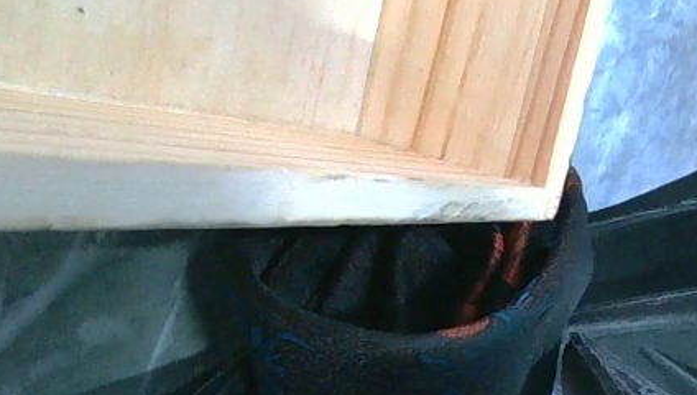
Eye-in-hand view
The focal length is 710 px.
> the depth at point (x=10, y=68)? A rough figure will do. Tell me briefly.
Roughly 10 centimetres.
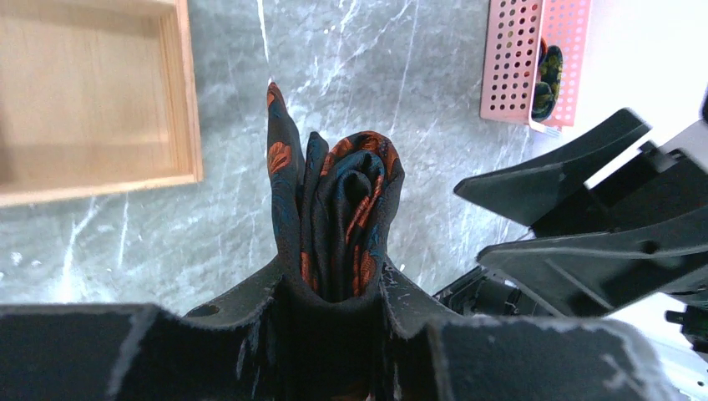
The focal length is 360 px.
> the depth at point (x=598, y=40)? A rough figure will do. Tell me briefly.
Roughly 65 centimetres.
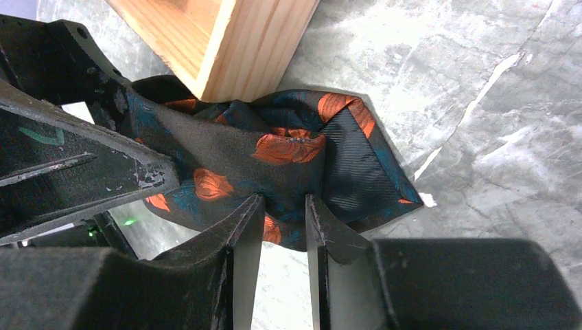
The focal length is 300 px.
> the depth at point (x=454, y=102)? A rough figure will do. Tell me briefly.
Roughly 12 centimetres.
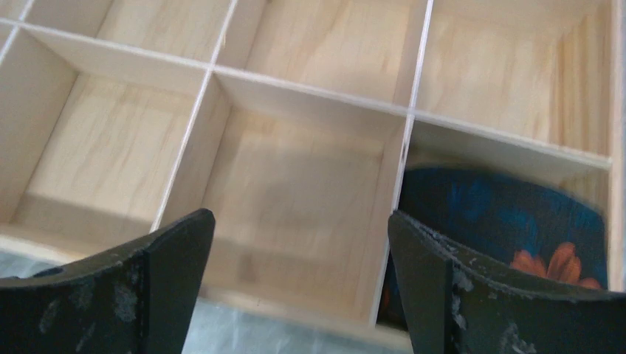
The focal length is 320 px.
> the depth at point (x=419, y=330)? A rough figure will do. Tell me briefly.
Roughly 11 centimetres.
